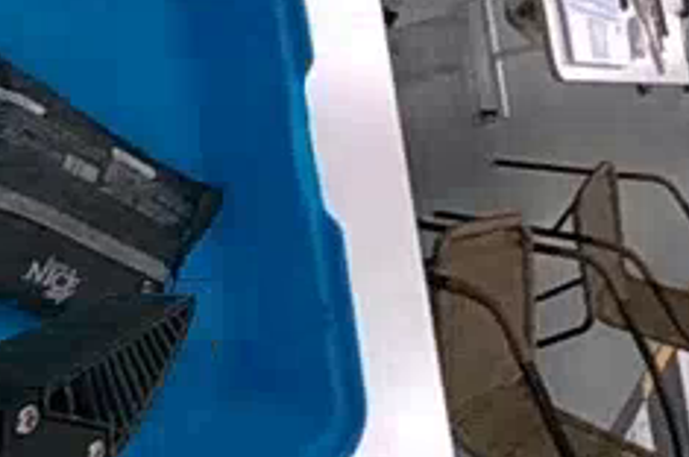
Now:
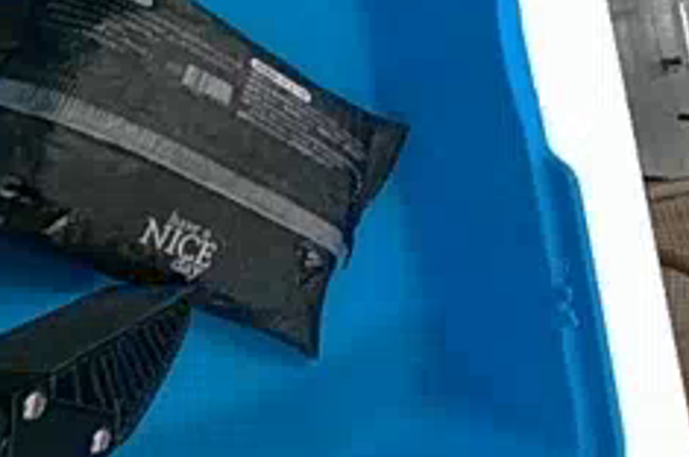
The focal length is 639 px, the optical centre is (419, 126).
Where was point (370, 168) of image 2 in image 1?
[195, 222]
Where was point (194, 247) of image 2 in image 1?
[63, 281]
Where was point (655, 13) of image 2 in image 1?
[476, 69]
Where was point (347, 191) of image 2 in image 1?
[176, 240]
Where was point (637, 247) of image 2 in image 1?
[410, 278]
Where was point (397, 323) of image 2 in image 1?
[211, 336]
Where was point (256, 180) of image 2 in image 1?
[111, 234]
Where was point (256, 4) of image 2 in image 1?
[113, 99]
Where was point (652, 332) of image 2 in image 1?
[419, 344]
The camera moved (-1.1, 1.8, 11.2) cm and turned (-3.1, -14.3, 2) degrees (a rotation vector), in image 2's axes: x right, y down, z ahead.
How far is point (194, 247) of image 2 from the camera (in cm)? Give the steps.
Same point in image 1: (63, 281)
Lens distortion: small
With the camera's turn undone = (63, 281) rotated by (3.1, 14.3, -2) degrees = (257, 240)
Shift in x = 257 - 194 = 63 px
Pixels from centre = 257 - 419 = -162 px
Depth = (focal length * move right - pixels from centre * move ahead) / shift = (639 * (-1.1) - (-162) * 11.2) / 63 = (-702.9 - (-1814.4)) / 63 = 1111.5 / 63 = 17.6 cm
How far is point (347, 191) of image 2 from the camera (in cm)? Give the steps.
Same point in image 1: (176, 240)
Lens distortion: small
With the camera's turn undone = (176, 240) rotated by (3.1, 14.3, -2) degrees = (350, 204)
Shift in y = 204 - 191 = 13 px
Pixels from centre = 204 - 126 = 78 px
Depth = (focal length * move down - pixels from centre * move ahead) / shift = (639 * 1.8 - 78 * 11.2) / 13 = (1150.2 - 873.6) / 13 = 276.6 / 13 = 21.3 cm
